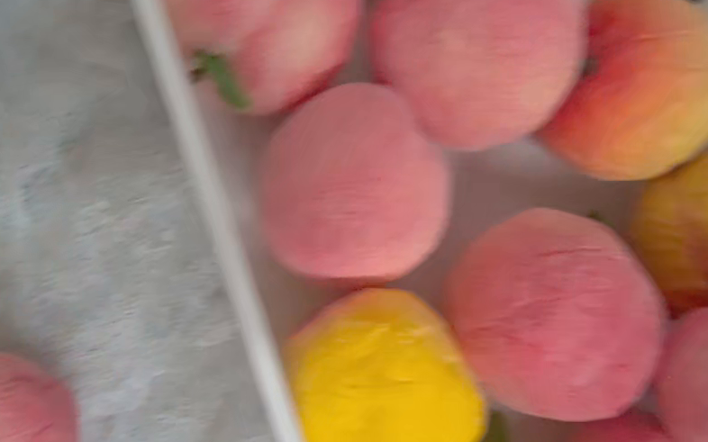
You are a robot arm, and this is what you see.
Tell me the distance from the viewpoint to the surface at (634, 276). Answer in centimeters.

Roughly 22.3 cm

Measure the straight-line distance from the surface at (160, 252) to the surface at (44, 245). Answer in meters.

Roughly 0.046 m

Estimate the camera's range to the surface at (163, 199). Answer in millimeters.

Roughly 240 mm

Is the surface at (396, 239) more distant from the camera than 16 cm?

Yes

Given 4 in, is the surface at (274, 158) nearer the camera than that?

No

